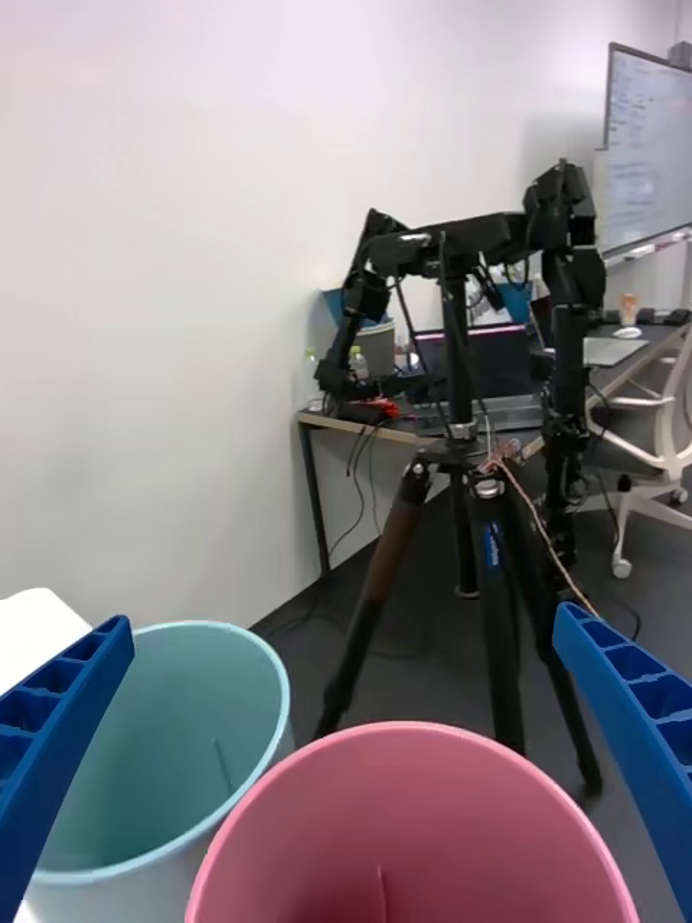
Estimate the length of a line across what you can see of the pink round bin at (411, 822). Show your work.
Real span ~ 15.1 cm
Edges: (224, 822), (588, 822)
Span in pixels = 588 - 224 = 364 px
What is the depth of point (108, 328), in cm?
138.7
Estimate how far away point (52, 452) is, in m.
1.352
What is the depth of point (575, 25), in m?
2.688
